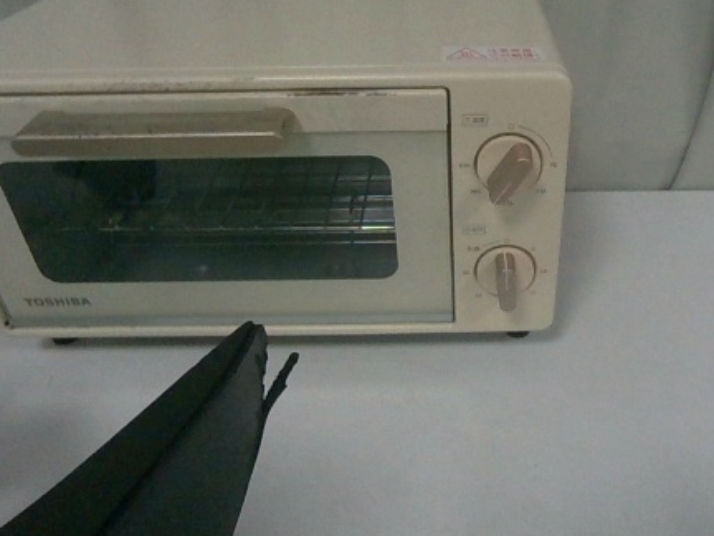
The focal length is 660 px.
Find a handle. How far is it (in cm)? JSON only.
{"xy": [128, 136], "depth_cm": 32.0}
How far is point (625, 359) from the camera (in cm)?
44.0
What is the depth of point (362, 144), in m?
0.350
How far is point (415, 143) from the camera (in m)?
0.353
